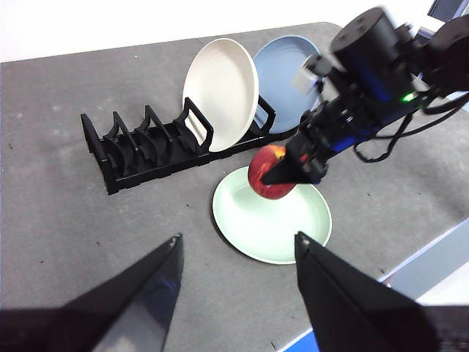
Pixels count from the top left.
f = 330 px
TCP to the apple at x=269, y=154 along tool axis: 0.354 meters
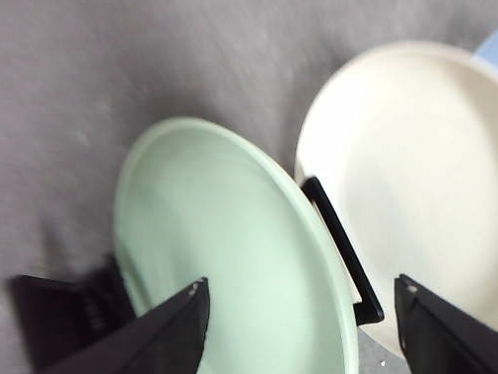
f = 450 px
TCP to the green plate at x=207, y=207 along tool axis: 0.131 meters
